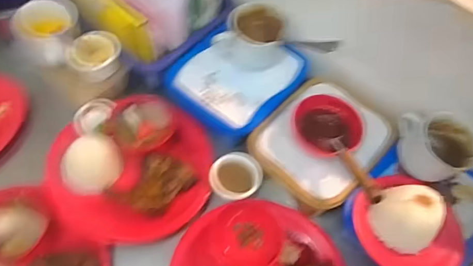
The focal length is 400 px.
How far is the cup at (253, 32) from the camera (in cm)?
61.6
